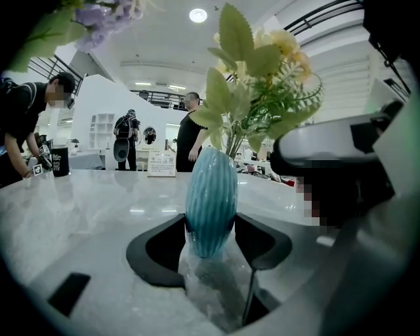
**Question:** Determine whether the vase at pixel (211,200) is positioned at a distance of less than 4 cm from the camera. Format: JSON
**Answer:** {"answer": false}

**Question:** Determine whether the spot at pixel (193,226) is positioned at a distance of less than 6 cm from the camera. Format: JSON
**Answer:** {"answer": false}

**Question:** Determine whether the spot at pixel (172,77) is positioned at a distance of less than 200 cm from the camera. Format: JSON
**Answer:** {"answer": false}

